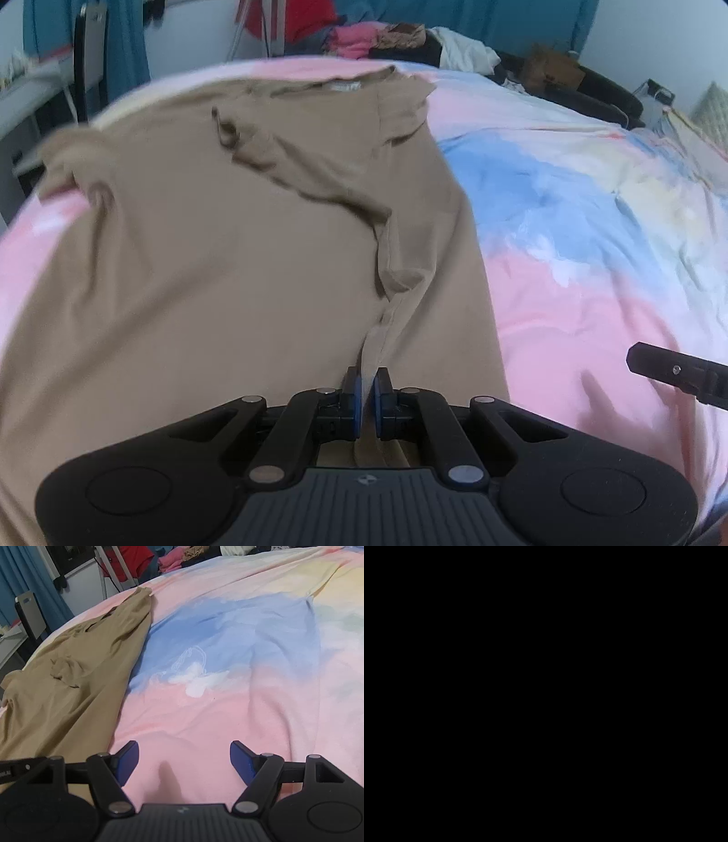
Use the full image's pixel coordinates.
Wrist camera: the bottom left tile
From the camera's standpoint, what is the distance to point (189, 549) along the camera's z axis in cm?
124.2

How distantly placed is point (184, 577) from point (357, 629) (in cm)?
47.3

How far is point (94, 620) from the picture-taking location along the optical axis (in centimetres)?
54.8

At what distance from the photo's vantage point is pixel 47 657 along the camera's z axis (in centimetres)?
49.2

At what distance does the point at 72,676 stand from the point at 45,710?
0.08 meters

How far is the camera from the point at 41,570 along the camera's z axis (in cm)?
130.3

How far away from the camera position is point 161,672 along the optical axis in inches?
12.13

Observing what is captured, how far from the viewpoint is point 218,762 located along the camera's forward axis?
182 millimetres

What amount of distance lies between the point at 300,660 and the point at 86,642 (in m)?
0.44

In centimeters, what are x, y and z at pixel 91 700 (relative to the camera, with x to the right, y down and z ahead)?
(-13.3, 1.0, 29.9)

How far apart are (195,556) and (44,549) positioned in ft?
4.57

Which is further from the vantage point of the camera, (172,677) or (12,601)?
(12,601)

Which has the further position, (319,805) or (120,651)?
(120,651)

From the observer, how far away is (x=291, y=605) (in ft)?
1.08

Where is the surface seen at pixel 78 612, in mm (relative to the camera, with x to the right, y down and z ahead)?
(-933, -735, 1705)

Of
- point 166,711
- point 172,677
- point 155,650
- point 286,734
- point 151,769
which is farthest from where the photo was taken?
point 155,650

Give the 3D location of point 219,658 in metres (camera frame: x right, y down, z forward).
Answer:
(0.051, -0.048, 0.290)

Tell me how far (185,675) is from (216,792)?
0.544 feet

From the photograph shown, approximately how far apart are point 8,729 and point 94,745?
10.65 inches

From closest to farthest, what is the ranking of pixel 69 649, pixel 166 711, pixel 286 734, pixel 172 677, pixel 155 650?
pixel 286 734 → pixel 166 711 → pixel 172 677 → pixel 155 650 → pixel 69 649

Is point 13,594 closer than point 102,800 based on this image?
No

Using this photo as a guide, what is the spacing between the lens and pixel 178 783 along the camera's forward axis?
0.18 m

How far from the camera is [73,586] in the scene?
1552 millimetres
